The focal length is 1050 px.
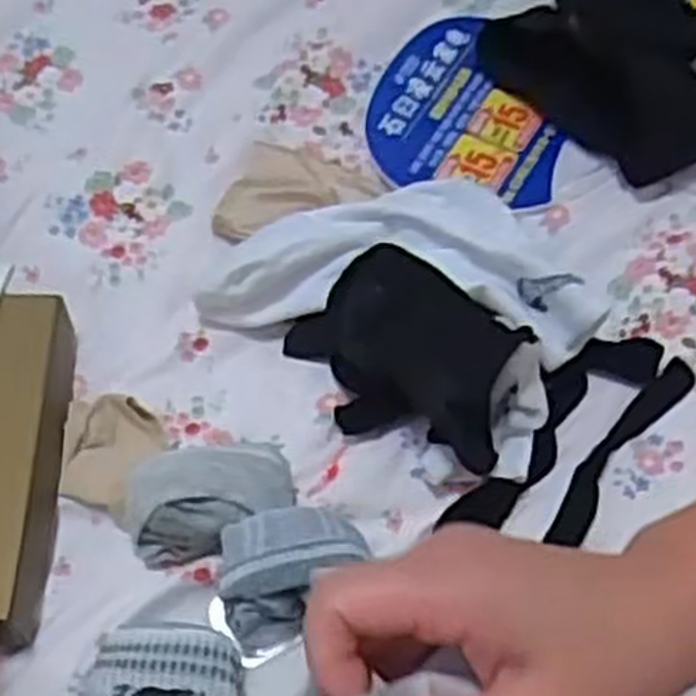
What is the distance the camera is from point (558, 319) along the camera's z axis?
0.63 meters

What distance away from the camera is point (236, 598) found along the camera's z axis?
1.733ft

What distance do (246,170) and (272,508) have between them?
0.25 m

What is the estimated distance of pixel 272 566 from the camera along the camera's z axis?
519mm

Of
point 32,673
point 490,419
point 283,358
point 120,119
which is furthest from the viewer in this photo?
point 120,119

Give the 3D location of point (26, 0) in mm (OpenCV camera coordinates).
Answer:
(-235, -250, 781)

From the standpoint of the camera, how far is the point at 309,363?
25.72 inches

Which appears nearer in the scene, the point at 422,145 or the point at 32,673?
the point at 32,673

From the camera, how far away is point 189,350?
65.1 cm

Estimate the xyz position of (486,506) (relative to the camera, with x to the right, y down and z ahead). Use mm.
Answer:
(78, 91, 600)

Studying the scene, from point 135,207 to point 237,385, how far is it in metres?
0.14

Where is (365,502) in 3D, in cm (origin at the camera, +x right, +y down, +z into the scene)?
(0.9, 8.8, 59.1)

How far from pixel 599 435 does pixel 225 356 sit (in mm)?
229

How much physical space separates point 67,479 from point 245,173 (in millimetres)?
239

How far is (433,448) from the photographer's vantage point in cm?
59.3

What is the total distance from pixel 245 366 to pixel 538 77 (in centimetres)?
29.2

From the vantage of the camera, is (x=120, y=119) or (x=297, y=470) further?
(x=120, y=119)

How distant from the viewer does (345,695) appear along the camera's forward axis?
0.990 ft

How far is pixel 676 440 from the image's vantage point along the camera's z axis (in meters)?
0.63

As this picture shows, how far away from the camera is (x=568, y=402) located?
2.102 feet

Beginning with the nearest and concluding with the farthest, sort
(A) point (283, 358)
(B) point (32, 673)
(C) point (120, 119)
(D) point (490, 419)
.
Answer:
1. (B) point (32, 673)
2. (D) point (490, 419)
3. (A) point (283, 358)
4. (C) point (120, 119)

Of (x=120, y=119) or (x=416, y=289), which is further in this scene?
(x=120, y=119)

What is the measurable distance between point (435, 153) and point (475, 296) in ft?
0.47
